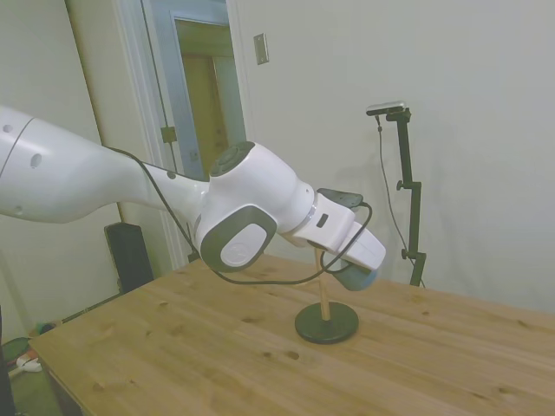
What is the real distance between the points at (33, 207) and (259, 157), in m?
0.253
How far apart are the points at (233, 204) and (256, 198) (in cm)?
3.0
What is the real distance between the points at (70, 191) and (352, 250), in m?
0.349
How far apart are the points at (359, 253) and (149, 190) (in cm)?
31.5
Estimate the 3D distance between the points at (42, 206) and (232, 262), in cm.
22.5
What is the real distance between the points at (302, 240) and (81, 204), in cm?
28.5
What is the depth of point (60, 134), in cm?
36.5
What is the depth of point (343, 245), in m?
0.475
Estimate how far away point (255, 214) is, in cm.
44.6
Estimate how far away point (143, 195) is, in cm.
49.9
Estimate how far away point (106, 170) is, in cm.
39.6
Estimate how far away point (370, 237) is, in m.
0.483
